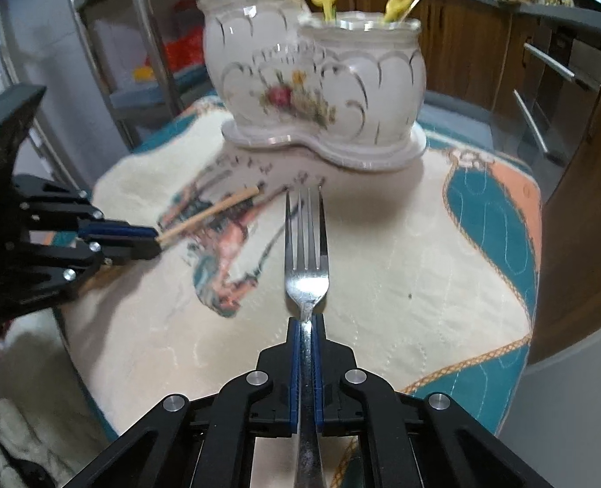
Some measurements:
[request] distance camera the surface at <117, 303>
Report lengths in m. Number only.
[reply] 0.155
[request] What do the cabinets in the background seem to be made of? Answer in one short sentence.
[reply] They seem to be made of brown wood.
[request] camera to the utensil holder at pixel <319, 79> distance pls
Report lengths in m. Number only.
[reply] 0.144
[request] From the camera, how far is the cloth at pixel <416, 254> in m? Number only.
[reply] 0.155
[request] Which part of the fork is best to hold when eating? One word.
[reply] Handle
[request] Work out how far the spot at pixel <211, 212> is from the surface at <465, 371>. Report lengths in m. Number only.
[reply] 0.194
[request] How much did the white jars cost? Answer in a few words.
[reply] Can't tell from the photo.
